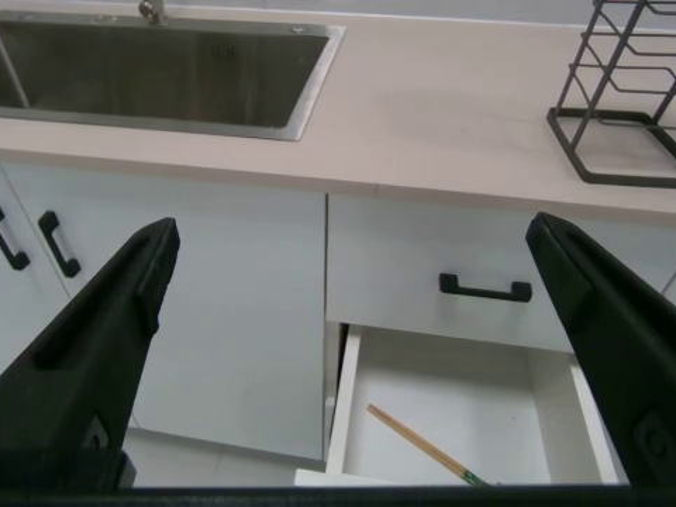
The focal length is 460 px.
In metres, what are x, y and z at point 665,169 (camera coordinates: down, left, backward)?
(-0.085, -0.333, -0.471)

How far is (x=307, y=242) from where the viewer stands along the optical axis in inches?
20.48

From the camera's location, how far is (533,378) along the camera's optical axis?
0.74 meters

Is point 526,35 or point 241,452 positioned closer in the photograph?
point 526,35

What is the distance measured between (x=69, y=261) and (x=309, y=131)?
0.36 meters

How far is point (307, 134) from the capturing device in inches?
20.22

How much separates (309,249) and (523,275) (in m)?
0.24

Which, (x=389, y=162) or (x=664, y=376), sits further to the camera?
(x=389, y=162)

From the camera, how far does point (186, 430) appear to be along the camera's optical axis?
86.7cm

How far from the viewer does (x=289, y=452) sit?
2.832 ft

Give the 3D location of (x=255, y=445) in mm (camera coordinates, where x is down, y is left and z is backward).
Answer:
(372, 160, -866)

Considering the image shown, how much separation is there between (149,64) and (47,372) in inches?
35.85

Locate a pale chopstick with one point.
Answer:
(424, 444)

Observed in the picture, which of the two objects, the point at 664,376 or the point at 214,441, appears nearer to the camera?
the point at 664,376

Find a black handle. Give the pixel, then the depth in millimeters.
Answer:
(485, 290), 512 millimeters

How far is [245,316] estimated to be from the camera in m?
0.62

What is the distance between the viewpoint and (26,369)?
0.07 meters

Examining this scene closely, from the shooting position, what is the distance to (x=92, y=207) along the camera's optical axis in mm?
527

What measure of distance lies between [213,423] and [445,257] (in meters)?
0.57
